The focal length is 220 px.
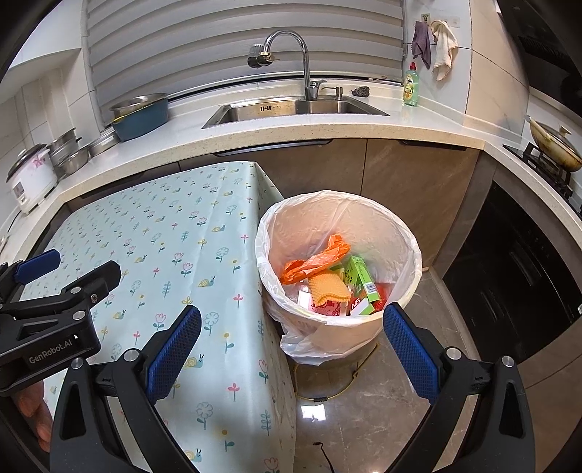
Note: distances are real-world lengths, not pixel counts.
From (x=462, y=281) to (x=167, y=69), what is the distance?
1719 millimetres

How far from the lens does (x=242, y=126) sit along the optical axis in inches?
20.01

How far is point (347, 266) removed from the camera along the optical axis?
44.8 centimetres

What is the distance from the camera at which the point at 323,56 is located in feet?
2.63

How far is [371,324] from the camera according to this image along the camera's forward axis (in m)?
0.24

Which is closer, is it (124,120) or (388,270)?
(388,270)

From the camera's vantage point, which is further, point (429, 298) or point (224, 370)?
point (429, 298)

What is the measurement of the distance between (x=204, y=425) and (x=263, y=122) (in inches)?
23.84

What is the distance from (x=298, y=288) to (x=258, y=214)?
0.15m

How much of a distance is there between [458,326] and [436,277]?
0.30 metres

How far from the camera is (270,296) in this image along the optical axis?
10.40 inches

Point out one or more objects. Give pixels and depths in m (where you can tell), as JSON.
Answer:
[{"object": "green box", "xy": [358, 278], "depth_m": 0.376}, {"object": "white bin", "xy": [397, 302]}, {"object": "orange wrapper", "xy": [317, 260], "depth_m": 0.393}, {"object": "tiled floor", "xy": [364, 418], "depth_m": 0.646}, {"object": "pan", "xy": [553, 146]}]

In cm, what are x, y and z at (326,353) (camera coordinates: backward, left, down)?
(-30.5, -5.0, 16.0)

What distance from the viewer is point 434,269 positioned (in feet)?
3.39

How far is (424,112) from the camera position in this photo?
705 millimetres

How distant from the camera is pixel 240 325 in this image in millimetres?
214

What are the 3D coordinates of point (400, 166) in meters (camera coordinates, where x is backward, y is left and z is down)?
(-0.611, -0.334, -0.242)
